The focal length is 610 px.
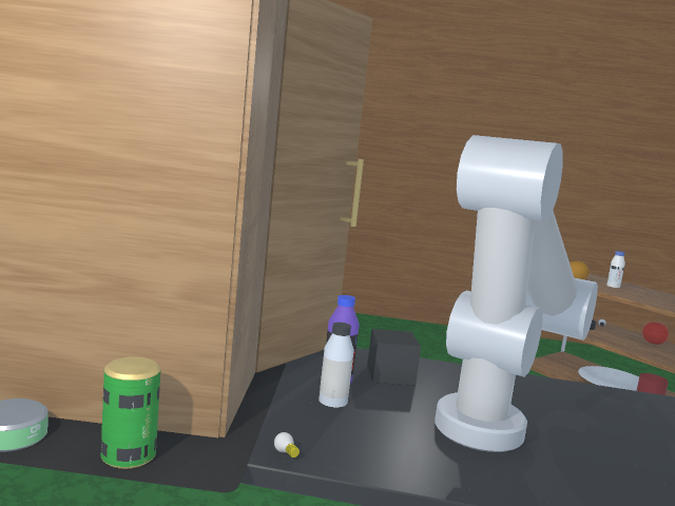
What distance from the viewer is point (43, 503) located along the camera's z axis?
1.97 meters

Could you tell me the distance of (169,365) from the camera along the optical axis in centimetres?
82.3

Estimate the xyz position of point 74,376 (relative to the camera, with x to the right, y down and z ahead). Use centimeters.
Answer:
(-35.9, 16.9, 83.2)

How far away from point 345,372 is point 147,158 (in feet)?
1.46

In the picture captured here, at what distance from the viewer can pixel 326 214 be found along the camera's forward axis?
1139 millimetres

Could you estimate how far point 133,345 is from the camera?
82.0 cm

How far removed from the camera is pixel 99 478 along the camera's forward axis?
7.029 ft

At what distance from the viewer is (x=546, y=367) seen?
2.25m

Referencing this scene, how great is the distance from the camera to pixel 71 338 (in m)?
0.82

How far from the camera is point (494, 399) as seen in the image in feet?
2.95

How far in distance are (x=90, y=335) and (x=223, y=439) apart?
0.23 metres

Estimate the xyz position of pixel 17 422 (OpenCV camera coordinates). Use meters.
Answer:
(-0.396, 0.210, 0.754)

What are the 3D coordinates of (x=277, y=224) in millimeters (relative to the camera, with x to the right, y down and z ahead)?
(-101, -49, 1036)

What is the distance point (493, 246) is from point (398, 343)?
1.063ft

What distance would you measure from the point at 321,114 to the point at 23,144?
1.590 feet

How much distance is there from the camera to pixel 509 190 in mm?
786

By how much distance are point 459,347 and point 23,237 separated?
0.62 meters
